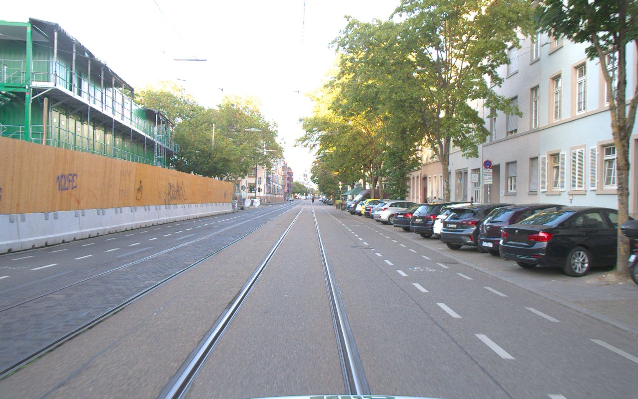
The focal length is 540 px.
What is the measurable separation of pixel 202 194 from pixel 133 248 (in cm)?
2469

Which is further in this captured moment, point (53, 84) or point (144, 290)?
point (53, 84)

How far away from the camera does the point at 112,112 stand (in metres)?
34.0

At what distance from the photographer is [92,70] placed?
108ft

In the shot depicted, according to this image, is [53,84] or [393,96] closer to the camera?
[393,96]

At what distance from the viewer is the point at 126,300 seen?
8217 millimetres

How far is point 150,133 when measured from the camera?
5104cm

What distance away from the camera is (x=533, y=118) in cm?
2670

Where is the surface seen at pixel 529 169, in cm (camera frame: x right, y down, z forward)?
(1018, -126, 2666)

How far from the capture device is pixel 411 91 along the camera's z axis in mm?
22457

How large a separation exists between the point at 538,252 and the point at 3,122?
83.8 ft

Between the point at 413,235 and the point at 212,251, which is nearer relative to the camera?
the point at 212,251

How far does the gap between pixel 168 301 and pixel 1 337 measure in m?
2.49

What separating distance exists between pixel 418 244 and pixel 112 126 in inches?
976

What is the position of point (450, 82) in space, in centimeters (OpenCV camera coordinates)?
(557, -477, 2373)

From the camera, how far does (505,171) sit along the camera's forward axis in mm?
29989

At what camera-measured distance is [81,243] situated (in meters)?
19.1

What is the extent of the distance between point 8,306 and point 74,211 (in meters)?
12.1

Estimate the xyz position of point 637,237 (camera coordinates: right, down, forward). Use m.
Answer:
(5.82, 0.74, 9.97)

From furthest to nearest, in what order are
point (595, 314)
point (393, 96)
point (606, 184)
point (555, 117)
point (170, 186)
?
point (170, 186), point (555, 117), point (393, 96), point (606, 184), point (595, 314)

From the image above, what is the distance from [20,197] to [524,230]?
44.9 feet

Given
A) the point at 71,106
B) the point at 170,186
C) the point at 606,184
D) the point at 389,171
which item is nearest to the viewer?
the point at 606,184

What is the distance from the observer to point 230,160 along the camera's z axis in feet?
208
